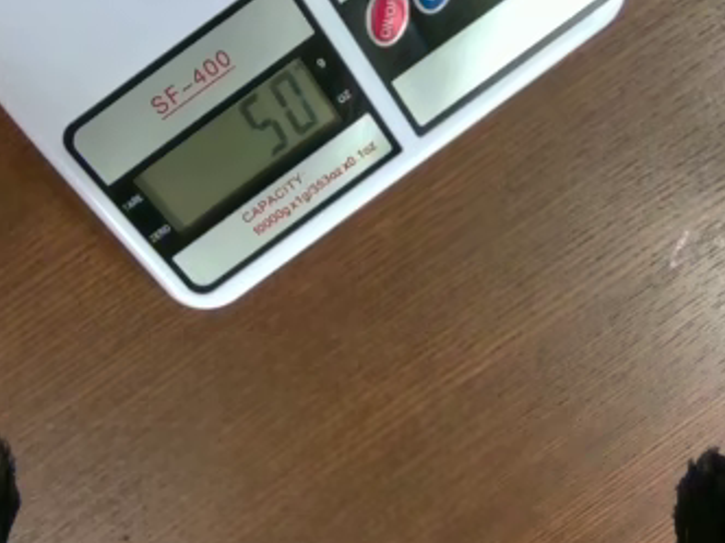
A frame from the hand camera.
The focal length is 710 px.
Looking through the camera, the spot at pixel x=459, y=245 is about 0.22 m away.
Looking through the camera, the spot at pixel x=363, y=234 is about 0.21 m away.
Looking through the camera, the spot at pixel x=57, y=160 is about 0.17 m away.
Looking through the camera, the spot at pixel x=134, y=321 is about 0.21 m away.
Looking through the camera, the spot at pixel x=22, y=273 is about 0.20 m away.
